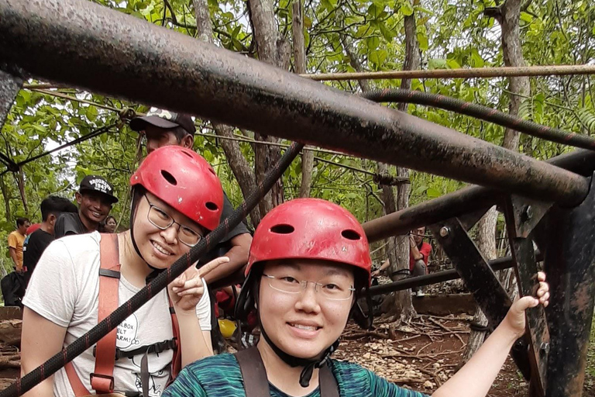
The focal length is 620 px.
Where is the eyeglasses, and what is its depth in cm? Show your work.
Pixel: (318, 287)
Endpoints: (263, 276), (352, 292)
Size in the image = sqrt((352 - 263)**2 + (292 - 276)**2) = 90 px
Real size ~ 15.7 cm
Depth = focal length * real size / size in the image = 620 * 15.7 / 90 = 108.2 cm
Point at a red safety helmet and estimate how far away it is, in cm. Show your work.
Pixel: (311, 234)
Endpoints: (255, 233), (366, 239)
Size in the image = sqrt((366 - 255)**2 + (239 - 233)**2) = 111 px
Real size ~ 19.5 cm
Depth = focal length * real size / size in the image = 620 * 19.5 / 111 = 108.9 cm
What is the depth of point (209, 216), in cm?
122.7
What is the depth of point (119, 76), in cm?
73.1
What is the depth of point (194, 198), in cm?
121.5
